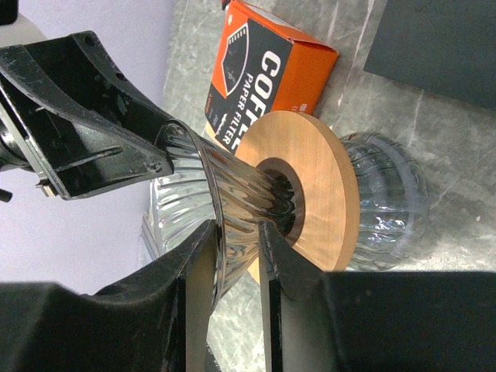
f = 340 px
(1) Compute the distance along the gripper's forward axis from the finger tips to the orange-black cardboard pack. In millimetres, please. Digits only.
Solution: 197
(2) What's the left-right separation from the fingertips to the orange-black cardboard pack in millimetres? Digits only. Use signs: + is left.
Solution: -25
